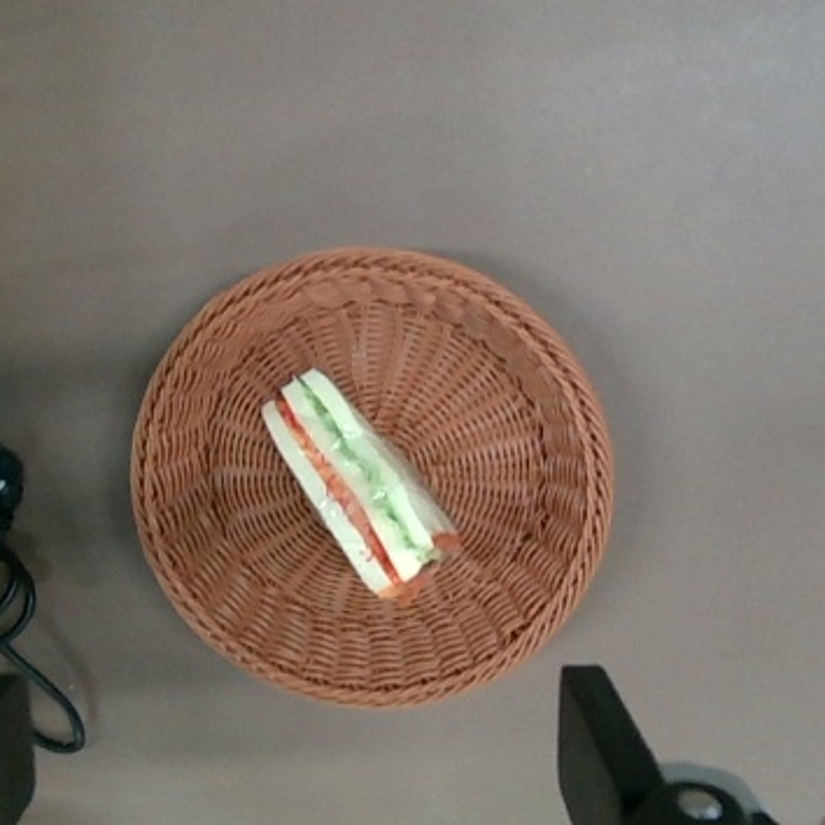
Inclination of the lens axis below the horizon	75°
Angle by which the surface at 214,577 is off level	58°
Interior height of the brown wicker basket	0.046 metres
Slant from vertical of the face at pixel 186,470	31°
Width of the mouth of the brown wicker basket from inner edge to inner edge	0.276 metres
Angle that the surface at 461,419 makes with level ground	1°
